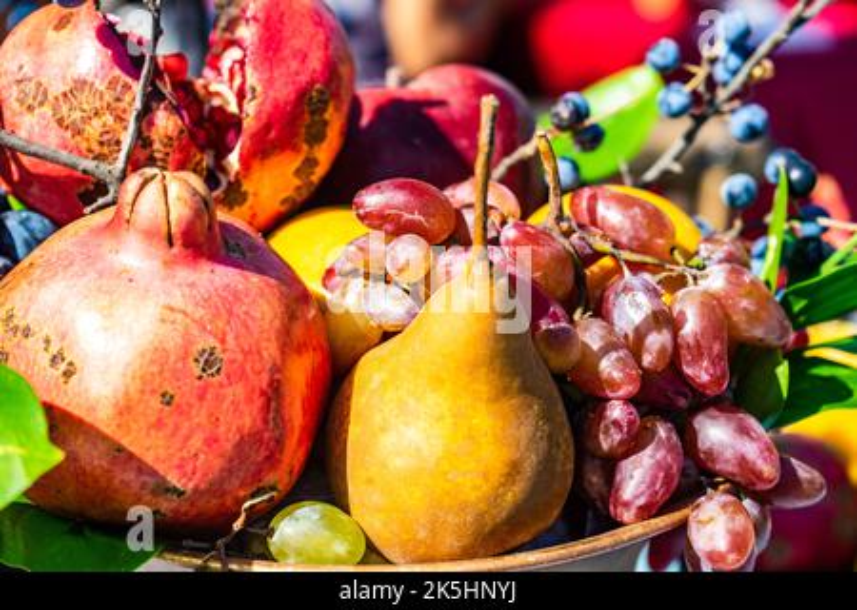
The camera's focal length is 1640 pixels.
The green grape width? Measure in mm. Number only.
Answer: 16
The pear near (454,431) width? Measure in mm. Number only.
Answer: 65
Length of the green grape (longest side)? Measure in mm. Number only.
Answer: 25
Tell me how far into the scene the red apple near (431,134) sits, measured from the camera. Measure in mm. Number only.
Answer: 572
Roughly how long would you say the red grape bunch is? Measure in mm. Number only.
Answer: 153
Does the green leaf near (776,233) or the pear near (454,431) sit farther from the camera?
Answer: green leaf
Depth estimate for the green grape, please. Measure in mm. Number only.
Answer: 436
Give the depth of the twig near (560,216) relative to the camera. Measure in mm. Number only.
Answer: 492
